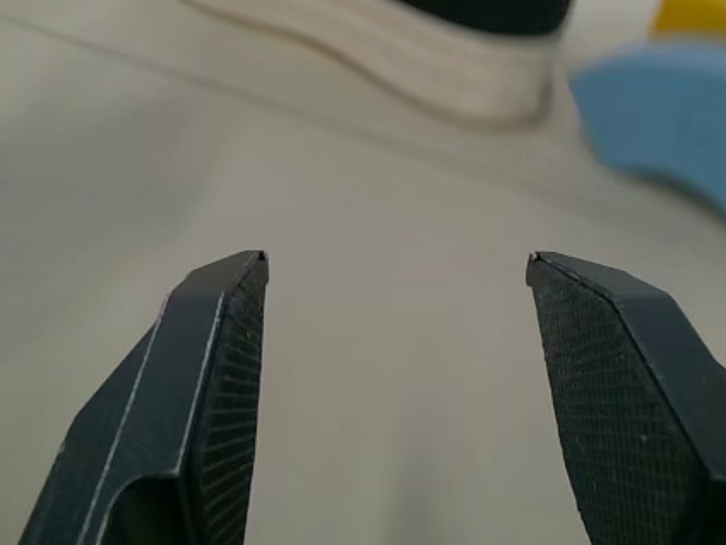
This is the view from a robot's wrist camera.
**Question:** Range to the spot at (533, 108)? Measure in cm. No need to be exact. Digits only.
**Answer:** 36

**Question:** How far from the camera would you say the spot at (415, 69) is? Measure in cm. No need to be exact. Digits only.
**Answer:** 32

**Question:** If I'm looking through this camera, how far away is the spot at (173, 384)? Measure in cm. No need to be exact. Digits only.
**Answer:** 6

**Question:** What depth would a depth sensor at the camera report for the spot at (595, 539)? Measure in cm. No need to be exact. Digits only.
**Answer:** 8

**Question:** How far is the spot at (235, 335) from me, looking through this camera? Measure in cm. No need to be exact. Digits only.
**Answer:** 7

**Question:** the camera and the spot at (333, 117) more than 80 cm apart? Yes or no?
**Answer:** no

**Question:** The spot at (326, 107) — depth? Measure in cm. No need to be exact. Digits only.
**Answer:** 33

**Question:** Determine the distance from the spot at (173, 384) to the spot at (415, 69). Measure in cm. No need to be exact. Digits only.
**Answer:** 28

